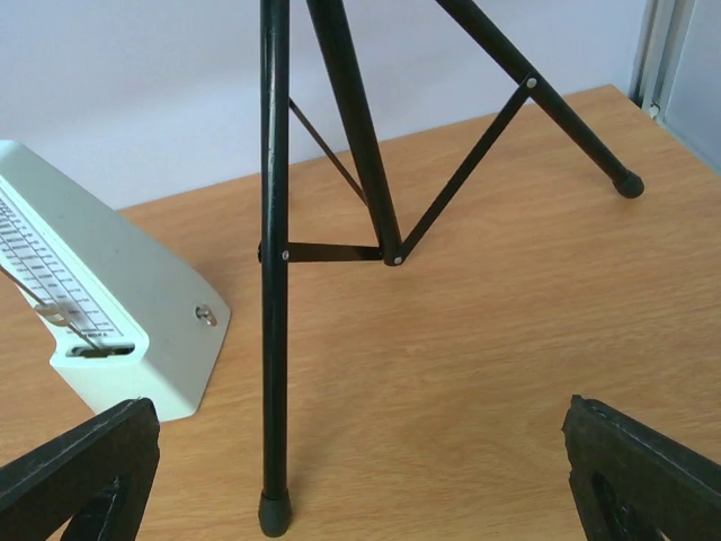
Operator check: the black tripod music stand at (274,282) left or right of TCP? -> Left.
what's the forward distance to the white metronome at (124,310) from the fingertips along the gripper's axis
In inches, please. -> 6.6 in.
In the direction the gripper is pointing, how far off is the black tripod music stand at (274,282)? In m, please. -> 0.122 m.
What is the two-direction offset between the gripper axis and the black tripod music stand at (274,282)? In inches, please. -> Left: 1.7 in, down: 1.2 in.
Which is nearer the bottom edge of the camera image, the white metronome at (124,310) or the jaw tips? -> The jaw tips.
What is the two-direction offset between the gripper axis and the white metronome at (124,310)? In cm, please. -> Left: 15.1 cm, down: 7.5 cm.
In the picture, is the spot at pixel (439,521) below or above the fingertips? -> Below.
